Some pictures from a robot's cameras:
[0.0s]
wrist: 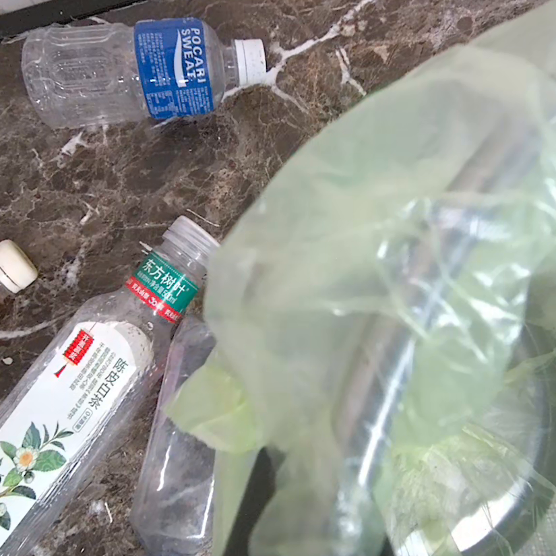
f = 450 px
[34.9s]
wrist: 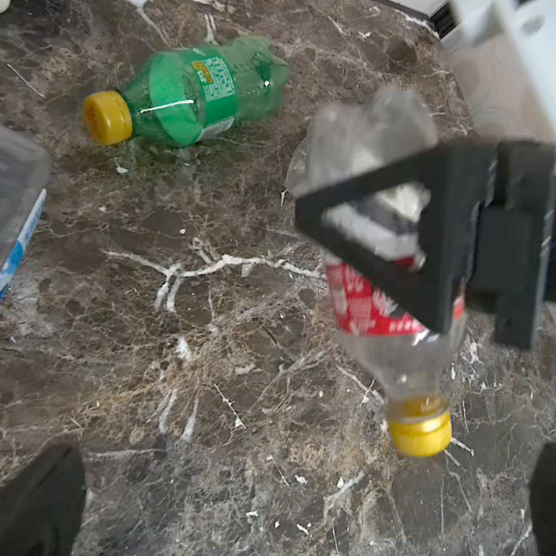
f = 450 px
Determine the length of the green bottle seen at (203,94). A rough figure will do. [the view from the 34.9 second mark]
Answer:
Approximately 155 mm
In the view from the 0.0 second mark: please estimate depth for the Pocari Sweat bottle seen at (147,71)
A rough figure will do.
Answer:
Approximately 303 mm
